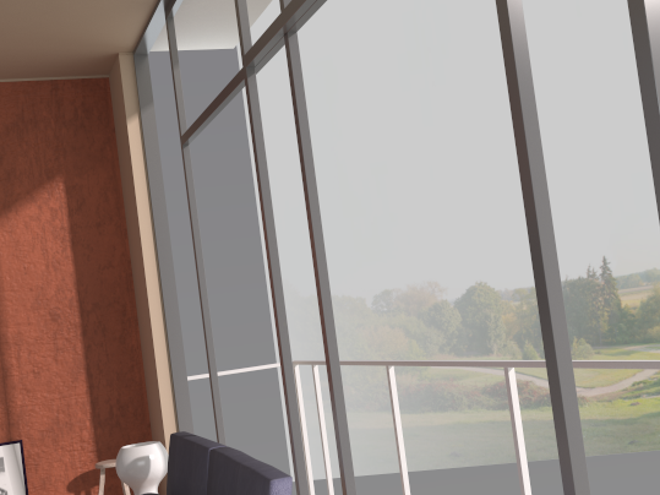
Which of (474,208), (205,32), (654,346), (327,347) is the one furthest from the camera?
(474,208)

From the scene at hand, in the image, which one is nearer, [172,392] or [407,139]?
[172,392]

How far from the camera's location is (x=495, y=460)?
23.2 meters

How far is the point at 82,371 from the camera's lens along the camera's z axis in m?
7.29

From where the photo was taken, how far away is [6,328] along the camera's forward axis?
7178mm

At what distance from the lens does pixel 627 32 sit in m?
22.2

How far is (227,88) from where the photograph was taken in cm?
489

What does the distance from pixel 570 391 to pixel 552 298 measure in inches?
7.7

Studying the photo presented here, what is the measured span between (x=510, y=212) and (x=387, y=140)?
10.6ft

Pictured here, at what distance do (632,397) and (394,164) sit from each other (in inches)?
284

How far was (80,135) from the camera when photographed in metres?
7.43

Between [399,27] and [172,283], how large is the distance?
18135 mm

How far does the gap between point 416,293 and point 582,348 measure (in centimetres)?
382

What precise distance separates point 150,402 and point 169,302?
32.0 inches

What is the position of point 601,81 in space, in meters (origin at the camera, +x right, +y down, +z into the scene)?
(5.70, -3.49, 22.42)

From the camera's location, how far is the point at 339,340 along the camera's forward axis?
24.6 meters

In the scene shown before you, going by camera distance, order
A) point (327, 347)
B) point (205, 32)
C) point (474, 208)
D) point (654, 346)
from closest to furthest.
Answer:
point (327, 347)
point (205, 32)
point (654, 346)
point (474, 208)

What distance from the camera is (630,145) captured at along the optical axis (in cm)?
2218

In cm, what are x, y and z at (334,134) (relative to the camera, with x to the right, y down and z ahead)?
(12, -257, 2468)

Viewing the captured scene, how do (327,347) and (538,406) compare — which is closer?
(327,347)

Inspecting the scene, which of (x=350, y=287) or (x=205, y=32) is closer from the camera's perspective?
(x=205, y=32)

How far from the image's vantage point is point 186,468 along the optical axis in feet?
13.4

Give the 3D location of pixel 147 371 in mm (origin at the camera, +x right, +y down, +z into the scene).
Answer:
(-1189, 815, 7249)
